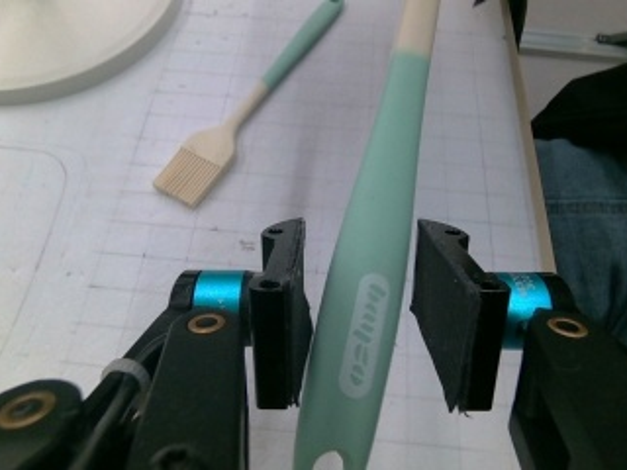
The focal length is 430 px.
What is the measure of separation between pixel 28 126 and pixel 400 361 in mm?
266

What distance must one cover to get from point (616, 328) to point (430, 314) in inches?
12.84

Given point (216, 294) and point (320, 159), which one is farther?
point (320, 159)

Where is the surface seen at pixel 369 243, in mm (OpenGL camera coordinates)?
(12, -2, -93)

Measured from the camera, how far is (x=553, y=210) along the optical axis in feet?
1.081

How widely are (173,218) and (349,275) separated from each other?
0.574 feet

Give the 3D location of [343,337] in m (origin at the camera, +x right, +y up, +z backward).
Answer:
(0.006, -0.021, -0.086)

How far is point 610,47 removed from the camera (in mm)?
1114

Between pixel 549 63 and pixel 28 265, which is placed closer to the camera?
pixel 28 265

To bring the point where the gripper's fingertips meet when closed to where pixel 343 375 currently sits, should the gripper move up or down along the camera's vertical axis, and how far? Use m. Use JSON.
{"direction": "down", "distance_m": 0.020}

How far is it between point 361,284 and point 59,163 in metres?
0.240

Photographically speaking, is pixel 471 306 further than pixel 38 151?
No

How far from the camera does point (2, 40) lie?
0.941 feet

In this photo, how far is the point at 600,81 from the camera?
0.348 meters

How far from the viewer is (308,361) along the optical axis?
3.50 inches

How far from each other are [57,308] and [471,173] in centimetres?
24.2

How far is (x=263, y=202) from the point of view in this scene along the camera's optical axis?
9.71 inches

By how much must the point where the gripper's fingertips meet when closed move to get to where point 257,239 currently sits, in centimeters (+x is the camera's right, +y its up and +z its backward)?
(-4.2, 0.4, -12.3)

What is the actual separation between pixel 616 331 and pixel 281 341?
36.3cm

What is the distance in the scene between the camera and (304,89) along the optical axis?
284 millimetres

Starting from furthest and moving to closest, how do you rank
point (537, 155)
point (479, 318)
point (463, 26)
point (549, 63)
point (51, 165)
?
point (549, 63), point (537, 155), point (463, 26), point (51, 165), point (479, 318)

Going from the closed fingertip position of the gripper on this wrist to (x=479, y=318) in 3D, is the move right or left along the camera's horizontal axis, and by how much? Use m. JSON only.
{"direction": "right", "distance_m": 0.018}

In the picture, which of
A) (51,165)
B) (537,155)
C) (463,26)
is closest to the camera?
(51,165)

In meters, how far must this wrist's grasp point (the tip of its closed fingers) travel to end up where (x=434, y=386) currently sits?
0.122

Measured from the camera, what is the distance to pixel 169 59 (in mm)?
295

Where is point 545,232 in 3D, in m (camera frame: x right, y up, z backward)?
(0.133, 0.002, -0.240)

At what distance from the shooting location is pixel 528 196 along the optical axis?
9.81 inches
